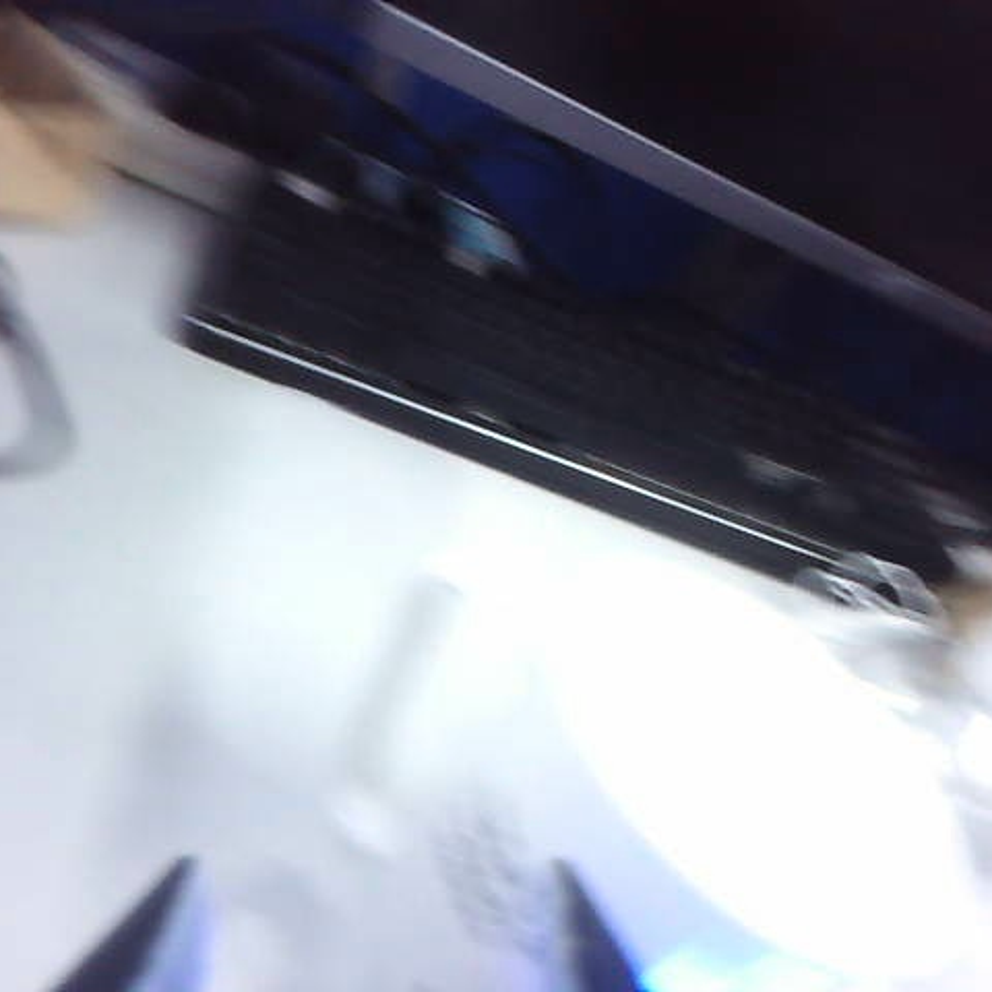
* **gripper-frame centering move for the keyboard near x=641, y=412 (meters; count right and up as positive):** +0.094, -0.109
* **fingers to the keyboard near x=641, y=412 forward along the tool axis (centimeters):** 36.6
